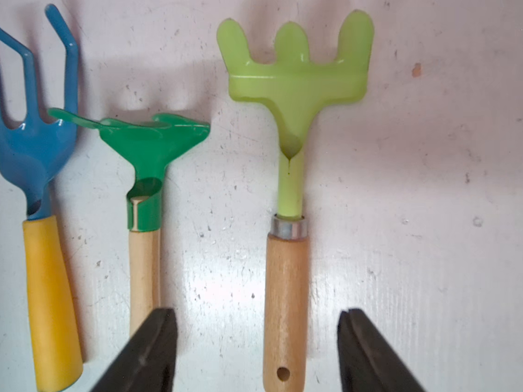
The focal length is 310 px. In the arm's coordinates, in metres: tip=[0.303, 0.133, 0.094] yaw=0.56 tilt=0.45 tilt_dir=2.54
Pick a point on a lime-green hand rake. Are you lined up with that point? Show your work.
Lime-green hand rake: at (294, 86)
Spot straight below the gripper: (287, 253)
Error right in the image ≈ 0.001 m
Error up in the image ≈ 0.079 m
Image right, in the arm's axes = (cos(yaw), sin(yaw)) = (cos(0.56), sin(0.56)) = (0.847, 0.531)
Image up, in the arm's axes = (-sin(yaw), cos(yaw)) = (-0.531, 0.847)
Move = error right × image right + error up × image up = 0.001 × (0.847, 0.531) + 0.079 × (-0.531, 0.847) = (-0.041, 0.067) m
New position = tip + move = (0.303, 0.133) + (-0.041, 0.067) = (0.262, 0.200) m
Distance to move = √((-0.041)² + 0.067²) = 0.079 m
Lined up (within 0.02 m)? 0.079 ≥ 0.02, so no
